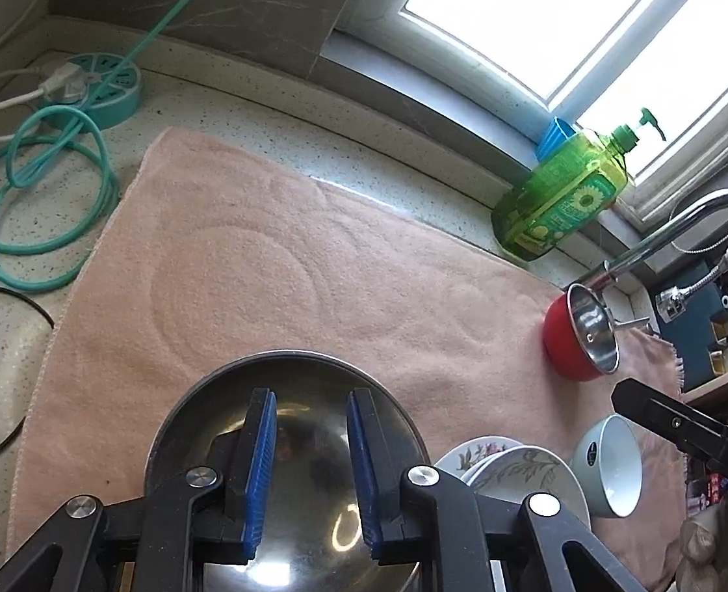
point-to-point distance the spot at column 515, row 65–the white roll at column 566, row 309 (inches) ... Not in view
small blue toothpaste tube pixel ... No small blue toothpaste tube in this image
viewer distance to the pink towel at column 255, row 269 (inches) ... 11
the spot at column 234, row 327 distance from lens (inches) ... 10
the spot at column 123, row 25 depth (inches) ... 13
